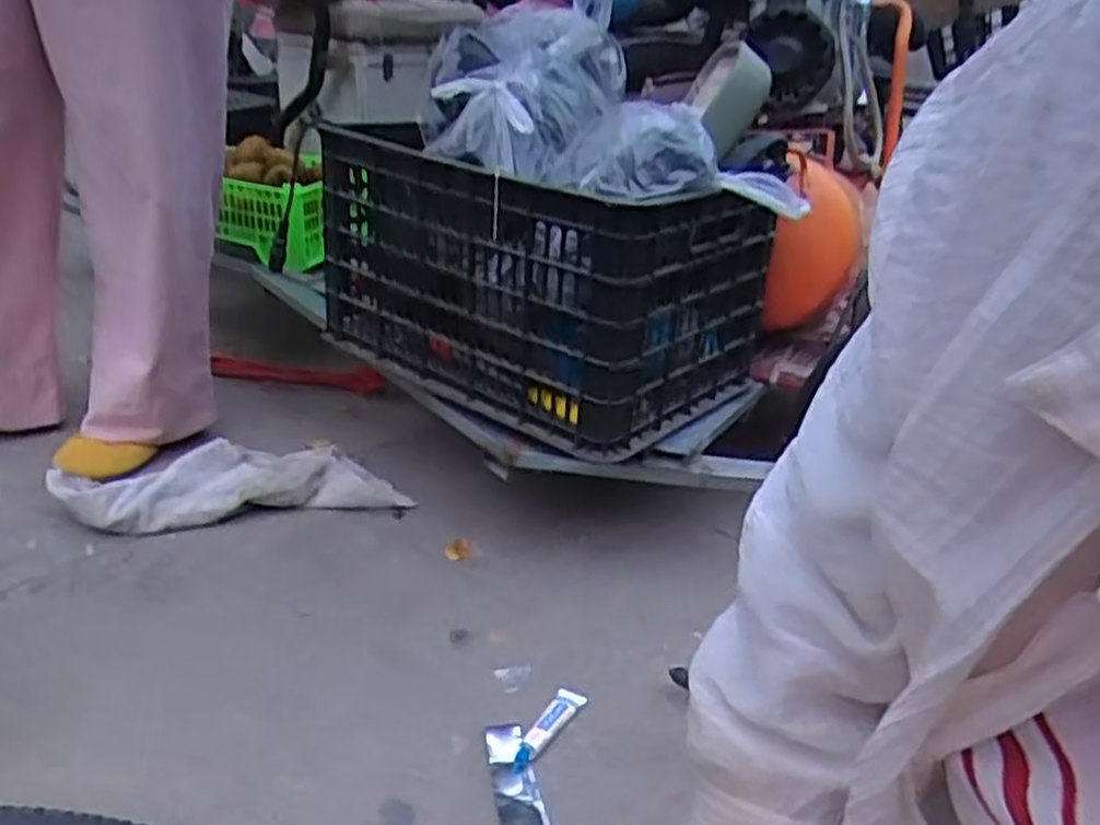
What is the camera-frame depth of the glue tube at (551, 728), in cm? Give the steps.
Edges: (579, 694), (514, 765)
Actual span parallel to the image plane ≈ 8.7 cm
Apparent span = √((579 − 514)² + (765 − 694)²) = 96 px
Focal length ≈ 870 px
Depth = focal length × actual span / apparent span = 870 × 8.7 / 96 = 78.8 cm
